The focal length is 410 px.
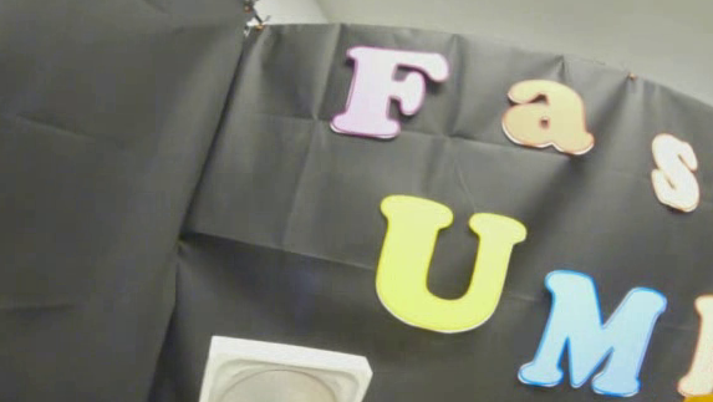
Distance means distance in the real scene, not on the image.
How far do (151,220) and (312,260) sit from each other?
0.441 metres

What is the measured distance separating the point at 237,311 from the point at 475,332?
2.015 ft

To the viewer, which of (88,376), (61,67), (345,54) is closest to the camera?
(61,67)

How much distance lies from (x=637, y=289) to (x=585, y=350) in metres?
0.221

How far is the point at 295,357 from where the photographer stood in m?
0.521

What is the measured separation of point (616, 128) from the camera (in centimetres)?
92.8

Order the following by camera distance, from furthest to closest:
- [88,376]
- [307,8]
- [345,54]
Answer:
[307,8] > [345,54] > [88,376]

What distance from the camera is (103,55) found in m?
0.721

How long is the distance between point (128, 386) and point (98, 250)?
1.450 feet

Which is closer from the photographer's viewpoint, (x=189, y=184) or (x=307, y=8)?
(x=189, y=184)

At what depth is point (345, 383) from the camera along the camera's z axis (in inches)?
21.68

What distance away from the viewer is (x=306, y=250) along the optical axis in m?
0.995

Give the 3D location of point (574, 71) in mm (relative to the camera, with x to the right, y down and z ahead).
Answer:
(671, -477, 1027)

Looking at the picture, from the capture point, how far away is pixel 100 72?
2.366ft

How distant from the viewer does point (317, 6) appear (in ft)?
9.610

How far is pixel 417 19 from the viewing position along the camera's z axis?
2.825 metres

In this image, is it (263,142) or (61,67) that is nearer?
(61,67)

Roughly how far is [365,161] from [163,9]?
0.739 m

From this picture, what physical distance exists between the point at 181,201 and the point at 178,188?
1.68 inches

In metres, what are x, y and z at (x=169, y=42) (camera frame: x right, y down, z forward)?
(-0.480, -0.521, 0.931)

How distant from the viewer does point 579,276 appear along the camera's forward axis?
0.836m

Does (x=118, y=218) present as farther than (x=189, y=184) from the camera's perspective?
No

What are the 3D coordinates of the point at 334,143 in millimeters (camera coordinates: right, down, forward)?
(-59, -184, 1108)
